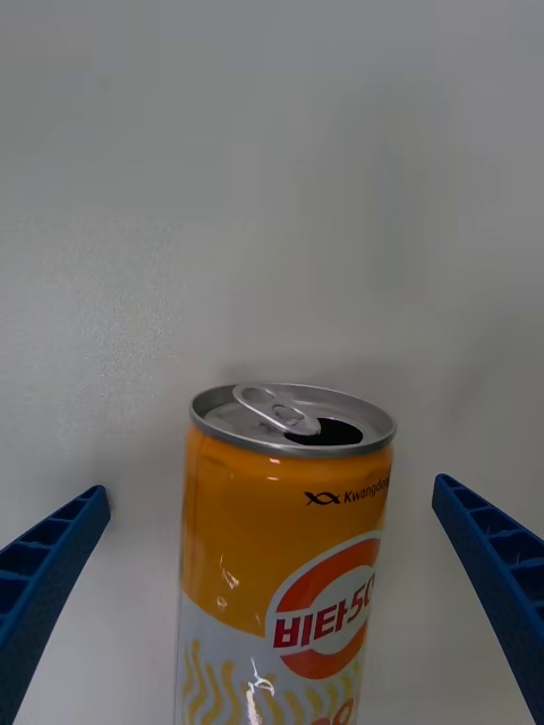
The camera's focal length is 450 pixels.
- Is the spot at pixel column 103, row 565 out past 0.21 m from the camera?
(a) Yes (b) No
- (b)
- Is the slim orange-and-silver drink can at column 285, row 555 out past 0.2 m from the camera?
(a) No (b) Yes
- (a)
- Is the spot at pixel column 155, row 482 out past 0.062 m from the camera?
(a) No (b) Yes
- (b)
- Is the spot at pixel column 416, row 687 out past 0.1 m from the camera?
(a) Yes (b) No
- (a)
- Is the spot at pixel column 61, row 324 out past 0.3 m from the camera?
(a) No (b) Yes
- (a)
- Is the spot at pixel column 224, row 365 out past 0.06 m from the camera?
(a) No (b) Yes
- (b)
